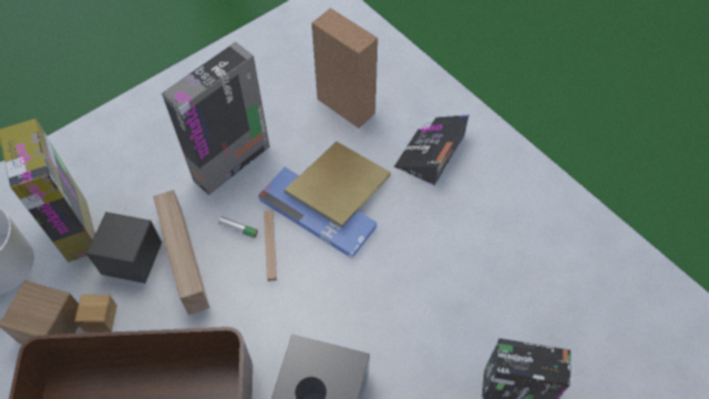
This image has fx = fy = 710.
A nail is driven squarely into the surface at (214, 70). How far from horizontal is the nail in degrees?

90

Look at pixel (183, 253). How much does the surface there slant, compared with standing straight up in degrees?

90

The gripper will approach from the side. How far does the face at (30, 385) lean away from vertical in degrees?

0

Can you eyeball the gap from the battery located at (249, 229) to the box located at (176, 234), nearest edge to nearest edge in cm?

3.3

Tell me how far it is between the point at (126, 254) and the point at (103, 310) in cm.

5.9

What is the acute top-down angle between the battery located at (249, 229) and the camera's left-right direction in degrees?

22

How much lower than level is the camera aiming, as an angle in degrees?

58

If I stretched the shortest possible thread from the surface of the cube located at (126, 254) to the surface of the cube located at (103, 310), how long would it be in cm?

2.9

